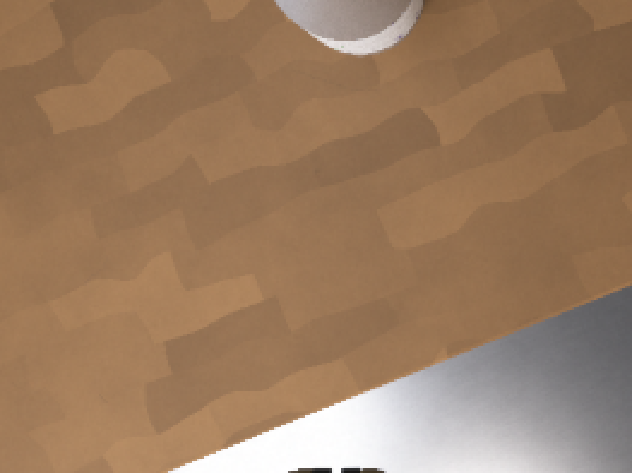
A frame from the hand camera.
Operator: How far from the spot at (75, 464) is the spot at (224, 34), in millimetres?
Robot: 209mm
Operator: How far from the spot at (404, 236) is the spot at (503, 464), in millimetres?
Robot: 1035mm
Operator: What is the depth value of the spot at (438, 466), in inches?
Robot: 57.7in
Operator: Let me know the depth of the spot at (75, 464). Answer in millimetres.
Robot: 516mm
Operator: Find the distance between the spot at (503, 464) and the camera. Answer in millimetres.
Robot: 1454mm
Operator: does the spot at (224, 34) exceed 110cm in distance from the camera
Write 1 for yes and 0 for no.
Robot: 0
